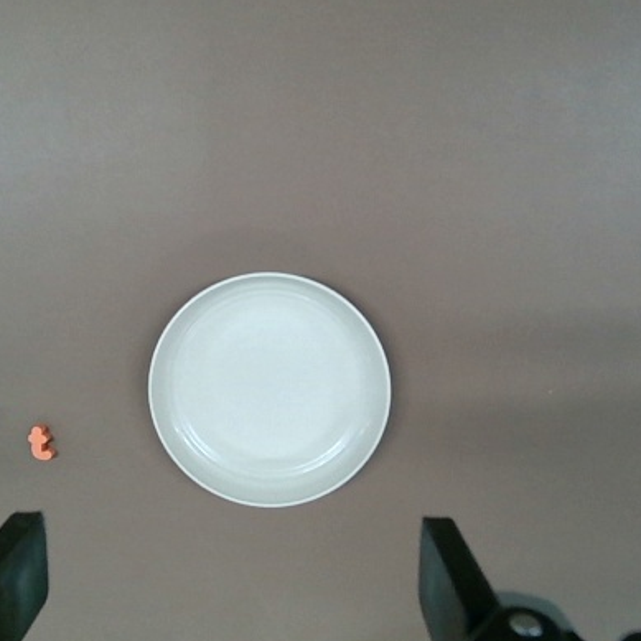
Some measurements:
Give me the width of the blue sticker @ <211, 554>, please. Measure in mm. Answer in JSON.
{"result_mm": null}
